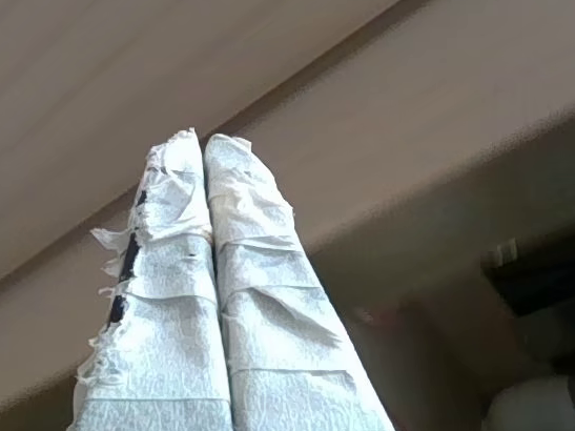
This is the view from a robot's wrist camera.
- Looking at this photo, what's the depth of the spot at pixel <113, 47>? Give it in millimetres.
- about 525 mm
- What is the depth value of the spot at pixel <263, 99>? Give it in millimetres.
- about 522 mm
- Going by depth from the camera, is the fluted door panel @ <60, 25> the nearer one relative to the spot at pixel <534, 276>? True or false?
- true
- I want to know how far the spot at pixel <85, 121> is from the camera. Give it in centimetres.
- about 56.4 cm
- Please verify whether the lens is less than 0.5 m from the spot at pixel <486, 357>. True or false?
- false
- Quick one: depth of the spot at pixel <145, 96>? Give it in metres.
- about 0.539 m
